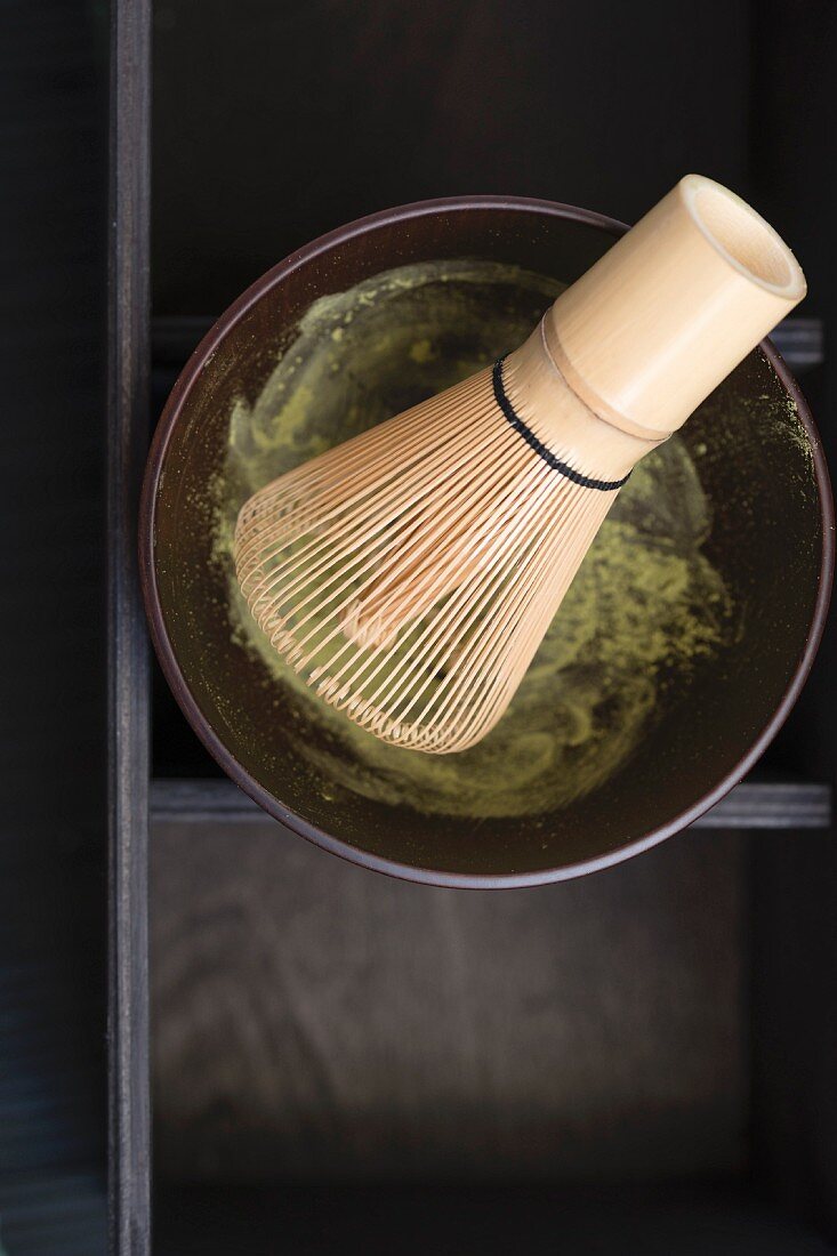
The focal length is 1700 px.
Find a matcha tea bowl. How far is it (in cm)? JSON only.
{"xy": [622, 625], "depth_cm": 32.3}
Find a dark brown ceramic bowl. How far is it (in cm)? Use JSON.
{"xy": [673, 750], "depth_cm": 30.9}
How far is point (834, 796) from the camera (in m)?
0.33
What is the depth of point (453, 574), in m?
0.29
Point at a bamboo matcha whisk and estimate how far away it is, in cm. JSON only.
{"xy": [501, 481], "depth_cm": 28.1}
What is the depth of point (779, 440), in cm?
30.0
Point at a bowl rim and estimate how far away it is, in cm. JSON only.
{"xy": [219, 743], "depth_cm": 28.4}
